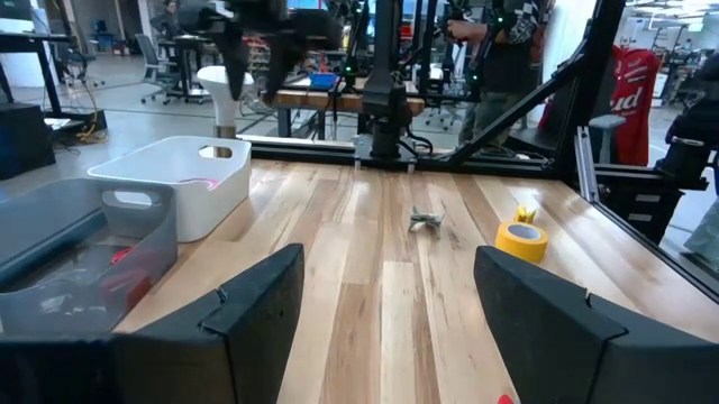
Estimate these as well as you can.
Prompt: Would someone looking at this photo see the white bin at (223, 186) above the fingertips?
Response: Yes.

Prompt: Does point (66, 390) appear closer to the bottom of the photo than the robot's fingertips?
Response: Yes.

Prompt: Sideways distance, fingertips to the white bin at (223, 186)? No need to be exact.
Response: Left: 20 cm.

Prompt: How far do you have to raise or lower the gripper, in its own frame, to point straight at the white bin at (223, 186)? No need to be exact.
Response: Down: 9 cm.

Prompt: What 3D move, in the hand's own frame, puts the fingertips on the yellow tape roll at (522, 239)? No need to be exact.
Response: Right: 19 cm / down: 14 cm / forward: 31 cm.

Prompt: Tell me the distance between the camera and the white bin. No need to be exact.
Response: Roughly 49 cm.

